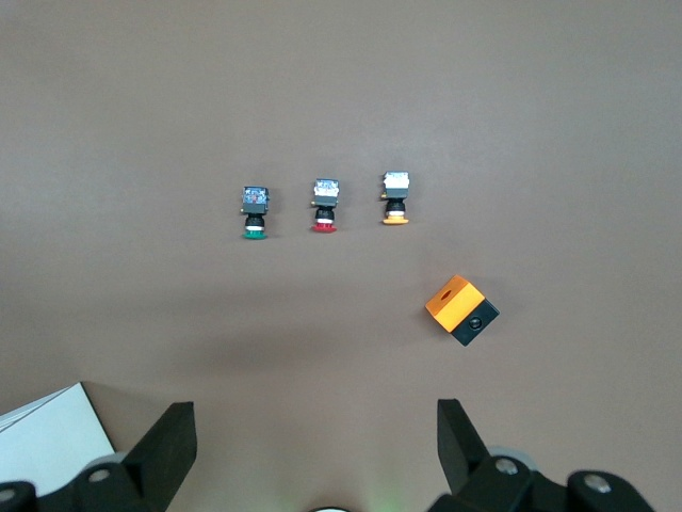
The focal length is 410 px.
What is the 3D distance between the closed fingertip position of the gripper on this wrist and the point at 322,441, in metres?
0.594

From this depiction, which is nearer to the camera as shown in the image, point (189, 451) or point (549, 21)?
point (189, 451)

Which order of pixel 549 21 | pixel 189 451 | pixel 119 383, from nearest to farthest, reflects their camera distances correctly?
pixel 189 451
pixel 549 21
pixel 119 383

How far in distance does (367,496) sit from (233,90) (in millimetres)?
710

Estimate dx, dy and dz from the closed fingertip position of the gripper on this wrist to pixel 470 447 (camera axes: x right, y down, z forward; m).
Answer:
(0.047, -0.006, -0.048)

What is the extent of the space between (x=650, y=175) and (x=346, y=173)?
472 mm

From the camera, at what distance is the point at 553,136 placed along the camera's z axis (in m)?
0.630

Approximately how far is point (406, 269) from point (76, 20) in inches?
24.78

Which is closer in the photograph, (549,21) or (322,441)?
(549,21)

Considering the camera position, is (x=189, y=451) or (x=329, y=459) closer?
(x=189, y=451)

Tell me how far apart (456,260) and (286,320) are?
29.1cm

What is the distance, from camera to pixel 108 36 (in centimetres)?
61.9

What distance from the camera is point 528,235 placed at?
649 millimetres

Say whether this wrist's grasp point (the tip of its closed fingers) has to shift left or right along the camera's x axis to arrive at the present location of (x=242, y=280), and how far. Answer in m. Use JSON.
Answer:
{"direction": "left", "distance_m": 0.152}

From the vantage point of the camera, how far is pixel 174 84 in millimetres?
627

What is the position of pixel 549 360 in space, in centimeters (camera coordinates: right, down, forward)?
(34.0, 16.9, 67.6)

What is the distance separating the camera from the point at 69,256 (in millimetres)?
663

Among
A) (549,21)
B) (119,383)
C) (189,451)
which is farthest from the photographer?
(119,383)

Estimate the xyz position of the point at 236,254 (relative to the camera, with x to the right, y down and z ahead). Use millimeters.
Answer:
(-172, -5, 660)

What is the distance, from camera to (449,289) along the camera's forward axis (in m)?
0.630

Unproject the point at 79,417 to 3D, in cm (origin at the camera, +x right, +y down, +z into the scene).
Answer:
(-42.4, 25.6, 65.5)

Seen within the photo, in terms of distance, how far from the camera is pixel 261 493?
716mm

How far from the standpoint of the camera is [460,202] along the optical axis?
0.645 metres

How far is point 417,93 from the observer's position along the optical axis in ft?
2.051

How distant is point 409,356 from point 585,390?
301mm

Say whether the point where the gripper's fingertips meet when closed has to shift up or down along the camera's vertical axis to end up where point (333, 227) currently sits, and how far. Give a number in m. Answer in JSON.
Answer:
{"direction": "up", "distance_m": 0.105}

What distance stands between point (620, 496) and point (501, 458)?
0.088ft
